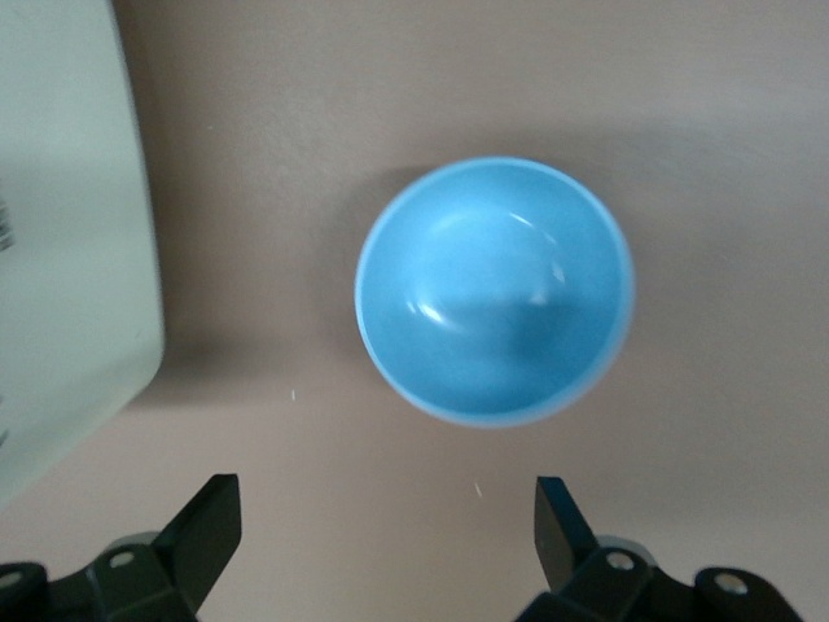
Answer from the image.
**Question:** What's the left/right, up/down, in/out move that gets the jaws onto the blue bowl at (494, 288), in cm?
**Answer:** 5.2 centimeters right, 6.7 centimeters up, 12.3 centimeters forward

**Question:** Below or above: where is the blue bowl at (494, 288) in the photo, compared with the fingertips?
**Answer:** above

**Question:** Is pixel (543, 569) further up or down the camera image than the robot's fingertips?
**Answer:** down

